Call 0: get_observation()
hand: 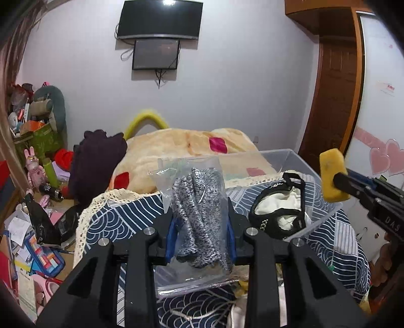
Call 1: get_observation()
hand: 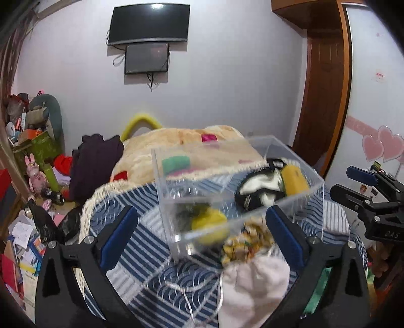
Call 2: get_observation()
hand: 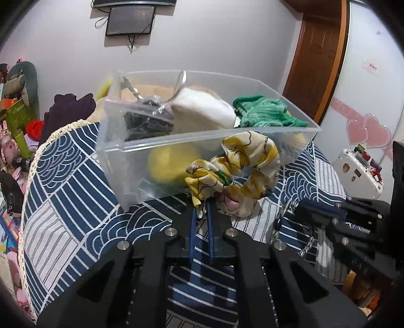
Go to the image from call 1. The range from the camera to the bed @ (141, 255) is 17.6 cm.
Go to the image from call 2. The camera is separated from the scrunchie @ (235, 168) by 11.0 cm.
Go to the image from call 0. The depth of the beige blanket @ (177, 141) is 70.3 cm.
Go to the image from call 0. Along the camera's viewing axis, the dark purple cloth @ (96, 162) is 54.2 cm out.
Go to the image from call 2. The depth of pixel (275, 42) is 139.4 cm.
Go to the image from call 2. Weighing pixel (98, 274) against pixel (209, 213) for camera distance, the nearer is pixel (98, 274).
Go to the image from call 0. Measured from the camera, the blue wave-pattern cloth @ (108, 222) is 19.2 cm away.
